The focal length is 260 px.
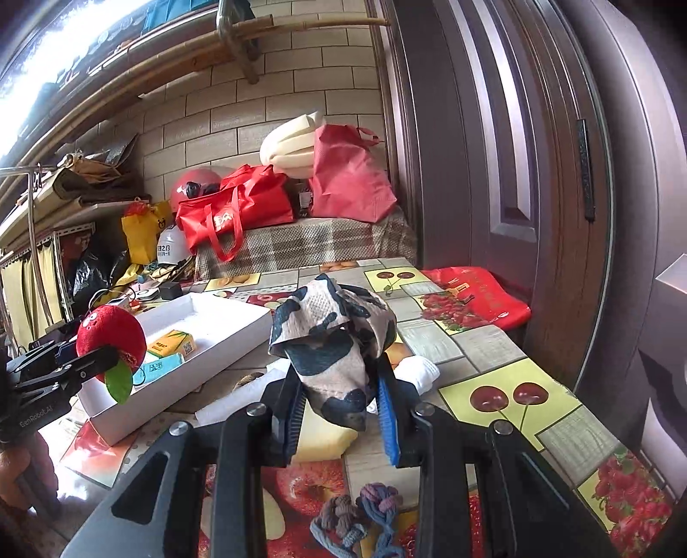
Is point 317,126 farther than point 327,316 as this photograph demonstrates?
Yes

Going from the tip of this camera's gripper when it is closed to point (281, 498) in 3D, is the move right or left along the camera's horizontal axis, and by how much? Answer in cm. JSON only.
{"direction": "left", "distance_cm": 4.4}

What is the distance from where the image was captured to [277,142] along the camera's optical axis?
0.785 meters

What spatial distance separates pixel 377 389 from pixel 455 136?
2.921ft

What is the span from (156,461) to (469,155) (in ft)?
3.114

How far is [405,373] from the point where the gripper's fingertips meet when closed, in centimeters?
12.4

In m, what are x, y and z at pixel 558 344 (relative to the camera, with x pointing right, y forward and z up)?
(0.471, 0.421, -0.115)

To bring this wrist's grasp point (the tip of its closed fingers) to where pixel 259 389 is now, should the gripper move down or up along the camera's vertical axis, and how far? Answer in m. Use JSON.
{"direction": "down", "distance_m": 0.044}

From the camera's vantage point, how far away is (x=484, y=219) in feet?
2.327

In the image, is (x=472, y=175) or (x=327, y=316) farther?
(x=472, y=175)

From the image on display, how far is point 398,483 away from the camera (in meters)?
0.153

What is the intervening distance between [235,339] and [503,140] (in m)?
0.769

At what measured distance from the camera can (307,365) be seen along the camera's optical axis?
0.098 m

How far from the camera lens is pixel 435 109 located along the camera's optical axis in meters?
0.672

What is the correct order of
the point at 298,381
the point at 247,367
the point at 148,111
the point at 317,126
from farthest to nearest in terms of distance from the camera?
the point at 148,111
the point at 317,126
the point at 247,367
the point at 298,381

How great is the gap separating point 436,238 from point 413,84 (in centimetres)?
53.4

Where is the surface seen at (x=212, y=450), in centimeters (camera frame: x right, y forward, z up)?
(-3.9, 6.4, -4.8)

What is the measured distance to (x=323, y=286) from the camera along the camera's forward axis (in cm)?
10.6

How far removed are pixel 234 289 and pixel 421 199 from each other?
2.013 feet

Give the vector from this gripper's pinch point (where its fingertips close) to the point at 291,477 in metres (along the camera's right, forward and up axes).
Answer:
(-0.038, 0.036, -0.106)

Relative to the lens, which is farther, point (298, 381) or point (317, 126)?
point (317, 126)

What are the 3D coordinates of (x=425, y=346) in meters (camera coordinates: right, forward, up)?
(0.108, 0.318, -0.069)

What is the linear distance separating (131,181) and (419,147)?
50.11 inches

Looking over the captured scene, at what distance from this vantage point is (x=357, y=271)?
0.639m

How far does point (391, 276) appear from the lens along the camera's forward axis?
590mm

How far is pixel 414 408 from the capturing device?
78mm

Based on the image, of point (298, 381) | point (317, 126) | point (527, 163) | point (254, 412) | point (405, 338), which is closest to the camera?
point (254, 412)
